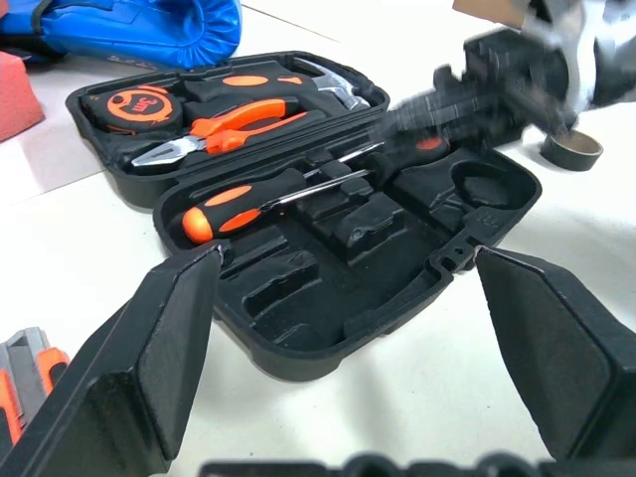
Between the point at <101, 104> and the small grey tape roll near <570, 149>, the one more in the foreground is the point at <101, 104>.
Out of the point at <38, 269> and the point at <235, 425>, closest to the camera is the point at <235, 425>.
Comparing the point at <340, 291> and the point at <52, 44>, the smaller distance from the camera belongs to the point at <340, 291>.
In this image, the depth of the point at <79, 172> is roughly 24.4 cm.
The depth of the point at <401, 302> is 18.7 cm.
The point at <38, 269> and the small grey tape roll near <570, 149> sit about 38.6 cm from each other.
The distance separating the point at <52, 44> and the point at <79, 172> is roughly 16.5 cm.
